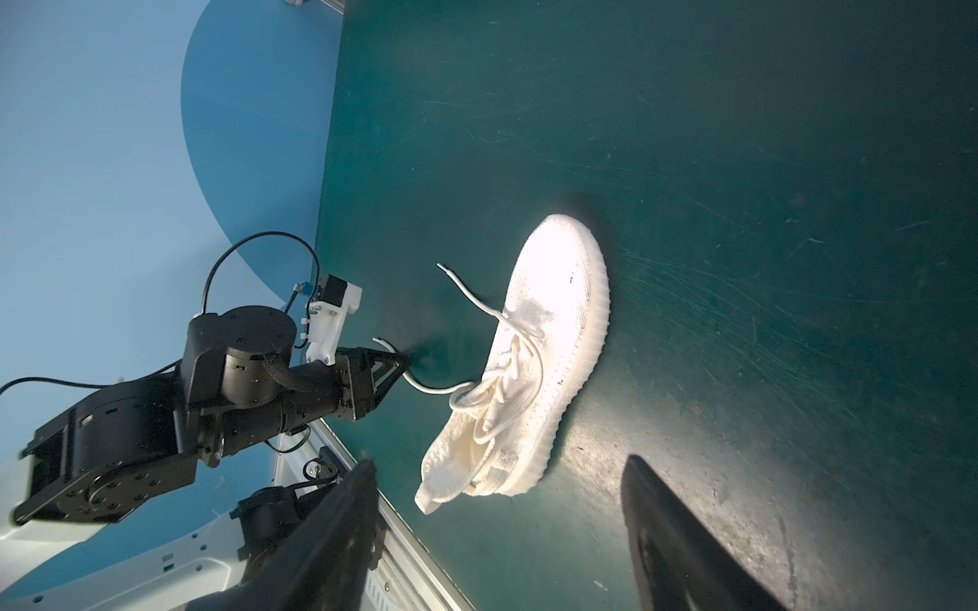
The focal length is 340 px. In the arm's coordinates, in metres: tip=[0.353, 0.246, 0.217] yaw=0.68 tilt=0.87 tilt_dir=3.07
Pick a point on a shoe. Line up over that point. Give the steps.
Shoe: at (487, 454)
Where the gripper would land: (672, 374)
Error right in the picture ≈ -0.115 m
Error up in the picture ≈ -0.060 m
Picture right, in the arm's axes = (cos(yaw), sin(yaw)) = (cos(0.68), sin(0.68)) = (0.778, 0.629)
Picture up, in the arm's axes = (-sin(yaw), cos(yaw)) = (-0.629, 0.778)
Move = error right · picture right + error up · picture up = -0.115 · (0.778, 0.629) + (-0.060) · (-0.629, 0.778) = (-0.052, -0.119) m
Target = tip + move = (0.353, 0.246) + (-0.052, -0.119) = (0.301, 0.127) m
Length of the move = √((-0.052)² + (-0.119)²) = 0.130 m
Already lined up (within 0.02 m)? 0.130 ≥ 0.02, so no
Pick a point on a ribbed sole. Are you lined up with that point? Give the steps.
Ribbed sole: at (524, 478)
Where the gripper would land: (672, 374)
Error right in the picture ≈ -0.111 m
Error up in the picture ≈ -0.090 m
Picture right, in the arm's axes = (cos(yaw), sin(yaw)) = (cos(0.68), sin(0.68)) = (0.778, 0.629)
Picture up, in the arm's axes = (-sin(yaw), cos(yaw)) = (-0.629, 0.778)
Move = error right · picture right + error up · picture up = -0.111 · (0.778, 0.629) + (-0.090) · (-0.629, 0.778) = (-0.030, -0.140) m
Target = tip + move = (0.353, 0.246) + (-0.030, -0.140) = (0.323, 0.106) m
Length of the move = √((-0.030)² + (-0.140)²) = 0.143 m
Lined up (within 0.02 m)? 0.143 ≥ 0.02, so no
